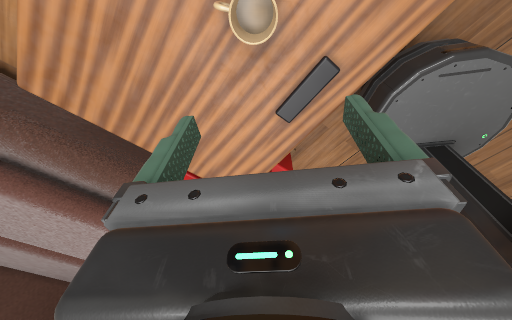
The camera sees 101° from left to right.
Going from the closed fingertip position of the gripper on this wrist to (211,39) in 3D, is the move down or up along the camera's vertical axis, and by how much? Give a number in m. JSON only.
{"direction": "up", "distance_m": 0.265}

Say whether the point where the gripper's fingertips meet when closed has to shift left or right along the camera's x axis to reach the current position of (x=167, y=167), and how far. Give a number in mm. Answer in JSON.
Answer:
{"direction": "left", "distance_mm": 58}

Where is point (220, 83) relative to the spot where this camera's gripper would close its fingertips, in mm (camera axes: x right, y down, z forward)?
(-108, -182, 429)

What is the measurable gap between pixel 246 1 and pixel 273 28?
11.4cm

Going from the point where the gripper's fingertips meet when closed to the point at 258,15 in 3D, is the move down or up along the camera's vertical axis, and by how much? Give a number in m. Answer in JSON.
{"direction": "up", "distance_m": 0.298}

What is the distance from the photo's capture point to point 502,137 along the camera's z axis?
46.66 inches

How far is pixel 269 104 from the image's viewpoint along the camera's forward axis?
624mm

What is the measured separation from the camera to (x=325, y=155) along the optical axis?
130.4cm

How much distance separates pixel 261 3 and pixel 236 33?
11.1 centimetres

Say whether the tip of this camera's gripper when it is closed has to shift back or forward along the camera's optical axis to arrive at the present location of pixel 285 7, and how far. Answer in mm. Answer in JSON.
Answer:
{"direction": "forward", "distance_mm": 315}

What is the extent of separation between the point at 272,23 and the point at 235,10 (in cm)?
8.7

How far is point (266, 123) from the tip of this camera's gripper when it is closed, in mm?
512

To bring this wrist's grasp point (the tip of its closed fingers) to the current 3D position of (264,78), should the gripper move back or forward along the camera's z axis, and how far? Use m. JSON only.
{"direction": "forward", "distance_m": 0.416}

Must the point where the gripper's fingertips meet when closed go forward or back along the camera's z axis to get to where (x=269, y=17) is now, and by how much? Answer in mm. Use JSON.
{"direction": "forward", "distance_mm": 323}

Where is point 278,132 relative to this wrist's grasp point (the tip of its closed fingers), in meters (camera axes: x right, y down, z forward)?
(0.064, -0.057, 0.524)

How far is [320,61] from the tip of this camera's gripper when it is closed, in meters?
0.457

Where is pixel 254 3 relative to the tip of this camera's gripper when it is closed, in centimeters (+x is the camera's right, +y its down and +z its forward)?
(-1.2, -31.5, 30.7)

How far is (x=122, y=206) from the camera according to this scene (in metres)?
0.077

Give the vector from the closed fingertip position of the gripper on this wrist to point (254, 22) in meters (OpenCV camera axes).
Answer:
(-0.012, -0.287, 0.330)

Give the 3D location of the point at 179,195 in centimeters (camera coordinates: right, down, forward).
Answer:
(-2.8, 1.3, 7.7)
